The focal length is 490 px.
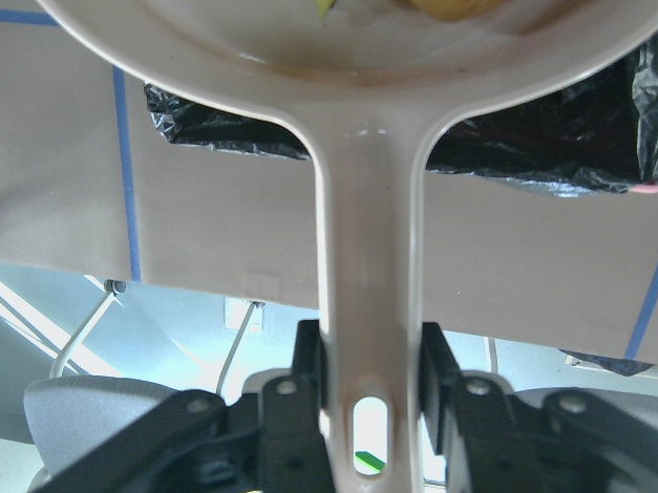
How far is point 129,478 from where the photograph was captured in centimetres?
8.1

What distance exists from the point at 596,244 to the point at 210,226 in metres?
0.333

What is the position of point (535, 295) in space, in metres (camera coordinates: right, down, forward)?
(0.177, 0.042, 0.415)

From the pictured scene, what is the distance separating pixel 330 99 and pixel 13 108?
43.8 centimetres

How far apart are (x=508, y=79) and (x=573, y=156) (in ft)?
0.586

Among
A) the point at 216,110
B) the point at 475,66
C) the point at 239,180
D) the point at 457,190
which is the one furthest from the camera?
the point at 239,180

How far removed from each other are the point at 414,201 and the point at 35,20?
0.444 meters

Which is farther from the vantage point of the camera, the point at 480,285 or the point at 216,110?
the point at 480,285

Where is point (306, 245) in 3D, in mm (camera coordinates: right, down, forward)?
(-20, 0, 437)

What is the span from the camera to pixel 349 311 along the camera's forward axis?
0.134 metres

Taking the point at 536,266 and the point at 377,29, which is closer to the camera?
the point at 377,29

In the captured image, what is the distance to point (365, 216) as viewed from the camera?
13.1cm

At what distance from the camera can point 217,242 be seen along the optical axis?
1.481ft

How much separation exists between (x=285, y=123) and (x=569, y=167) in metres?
0.216

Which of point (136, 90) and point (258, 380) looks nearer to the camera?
point (258, 380)

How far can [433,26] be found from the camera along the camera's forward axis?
155mm

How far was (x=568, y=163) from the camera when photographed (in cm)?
28.5

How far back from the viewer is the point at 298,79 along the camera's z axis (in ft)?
0.496

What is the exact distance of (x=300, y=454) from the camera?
0.275ft

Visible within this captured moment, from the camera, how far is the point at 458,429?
0.092 meters

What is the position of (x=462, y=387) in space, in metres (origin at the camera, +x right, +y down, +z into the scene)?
(0.029, 0.031, 0.107)

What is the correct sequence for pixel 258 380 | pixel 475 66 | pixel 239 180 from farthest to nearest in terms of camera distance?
pixel 239 180, pixel 475 66, pixel 258 380

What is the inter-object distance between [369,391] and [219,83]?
9.7 centimetres
